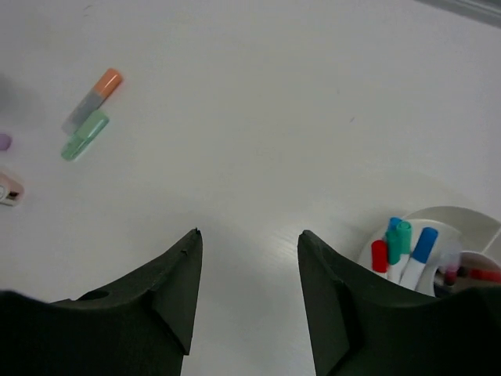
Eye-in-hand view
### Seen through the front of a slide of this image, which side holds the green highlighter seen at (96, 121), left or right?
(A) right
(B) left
B

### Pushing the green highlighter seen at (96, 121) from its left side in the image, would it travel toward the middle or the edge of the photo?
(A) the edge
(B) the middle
B

